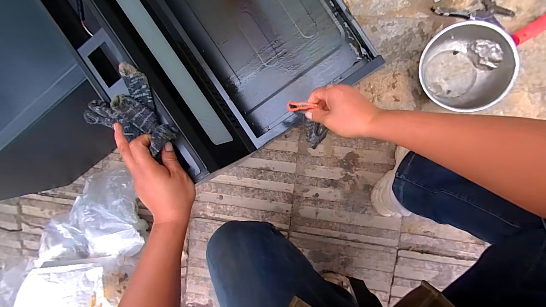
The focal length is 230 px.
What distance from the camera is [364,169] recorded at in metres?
0.629

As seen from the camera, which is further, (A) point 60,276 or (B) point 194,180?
(A) point 60,276

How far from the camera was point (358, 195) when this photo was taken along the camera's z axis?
63.2 centimetres

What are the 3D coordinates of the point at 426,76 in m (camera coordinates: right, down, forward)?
(0.397, -0.200, 0.597)

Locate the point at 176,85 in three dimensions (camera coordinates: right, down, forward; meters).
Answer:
(-0.165, -0.117, 0.395)

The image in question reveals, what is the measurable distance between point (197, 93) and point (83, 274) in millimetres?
463

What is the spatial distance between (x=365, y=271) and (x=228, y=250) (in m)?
0.428

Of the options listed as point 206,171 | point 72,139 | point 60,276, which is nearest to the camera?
point 206,171

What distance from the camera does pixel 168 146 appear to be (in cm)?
32.2

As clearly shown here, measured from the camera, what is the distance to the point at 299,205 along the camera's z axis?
0.656m

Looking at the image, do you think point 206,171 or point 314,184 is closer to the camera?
point 206,171

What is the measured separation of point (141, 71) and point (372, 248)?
2.216ft

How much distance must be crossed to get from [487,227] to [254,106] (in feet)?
1.743

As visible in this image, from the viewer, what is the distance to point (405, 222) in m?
0.631

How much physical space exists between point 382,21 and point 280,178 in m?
0.495

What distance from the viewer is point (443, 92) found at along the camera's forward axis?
59.4 centimetres

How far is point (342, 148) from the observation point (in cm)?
63.5

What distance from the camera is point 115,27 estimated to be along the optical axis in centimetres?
33.9

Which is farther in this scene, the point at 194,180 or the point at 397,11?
the point at 397,11

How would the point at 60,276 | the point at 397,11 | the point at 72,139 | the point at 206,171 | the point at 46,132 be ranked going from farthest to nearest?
the point at 72,139, the point at 46,132, the point at 397,11, the point at 60,276, the point at 206,171

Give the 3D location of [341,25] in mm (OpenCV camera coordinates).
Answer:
(179, -334, 604)

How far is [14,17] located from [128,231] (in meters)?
0.797

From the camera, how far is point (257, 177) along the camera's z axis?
0.665 meters
